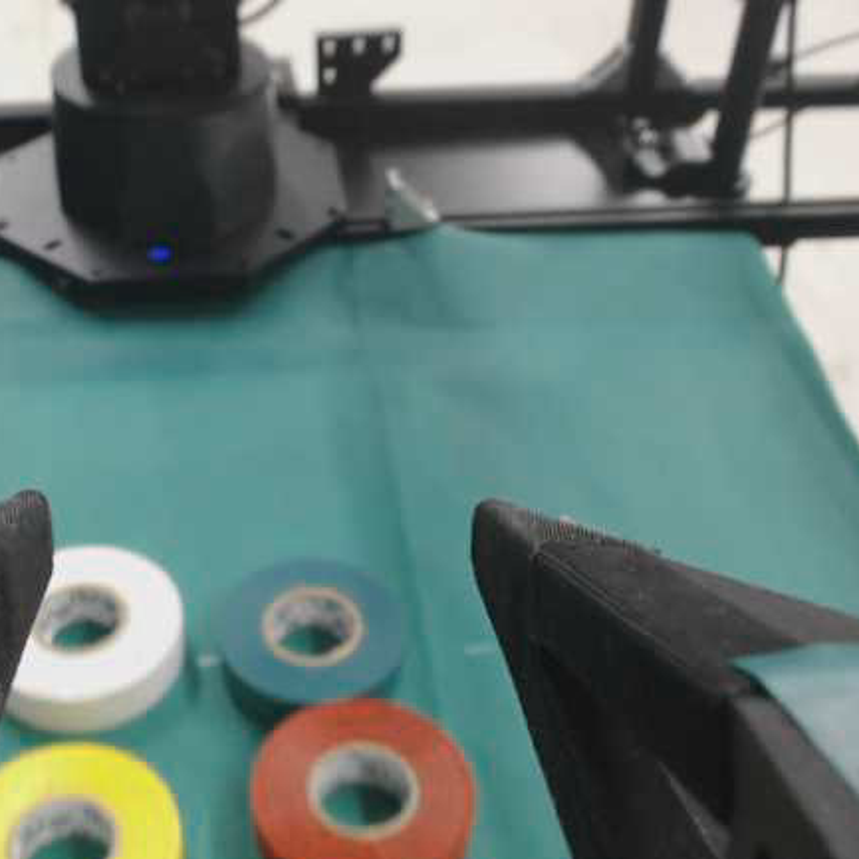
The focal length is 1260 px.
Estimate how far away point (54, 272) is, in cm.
69.6
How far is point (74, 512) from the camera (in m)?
0.560
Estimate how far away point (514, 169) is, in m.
0.807
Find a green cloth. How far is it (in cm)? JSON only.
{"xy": [623, 385], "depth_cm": 63.0}
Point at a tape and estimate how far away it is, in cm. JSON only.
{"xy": [368, 742], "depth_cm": 43.5}
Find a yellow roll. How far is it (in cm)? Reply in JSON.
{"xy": [56, 792], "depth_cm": 42.3}
